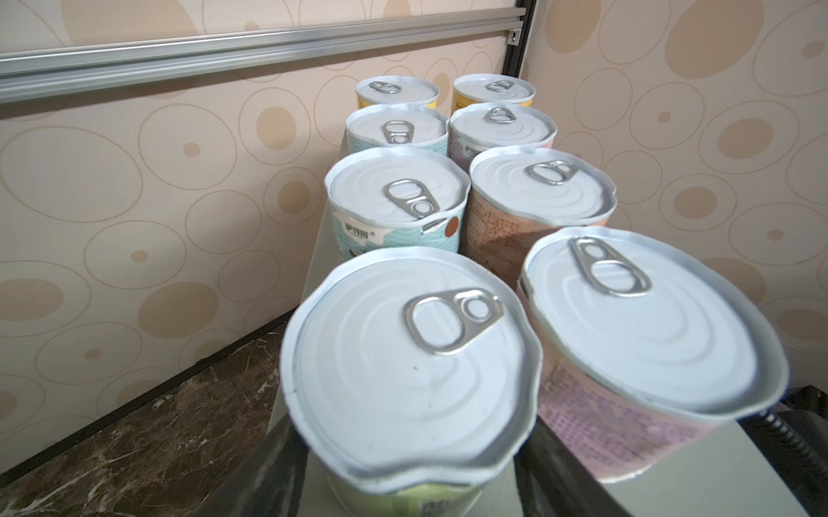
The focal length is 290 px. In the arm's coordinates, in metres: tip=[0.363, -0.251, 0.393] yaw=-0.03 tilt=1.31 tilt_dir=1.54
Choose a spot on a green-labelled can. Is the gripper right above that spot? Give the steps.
Green-labelled can: at (412, 372)
Going straight down, the gripper lands at: (407, 426)
Offset right in the picture ≈ 0.001 m
Offset up in the picture ≈ 0.003 m
Picture right, in the arm's axes = (cos(yaw), sin(yaw)) = (cos(-0.03), sin(-0.03)) = (1.000, -0.030)
Picture up, in the arm's axes = (-sin(yaw), cos(yaw)) = (0.030, 1.000)
Move = offset right · picture right + offset up · picture up = 0.001 · (1.000, -0.030) + 0.003 · (0.030, 1.000) = (0.001, 0.003) m
Target = tip + move = (0.363, -0.251) + (0.001, 0.003) = (0.364, -0.248) m
Distance to move = √(0.001² + 0.003²) = 0.003 m
Lined up (within 0.02 m)? 0.003 < 0.02, so yes
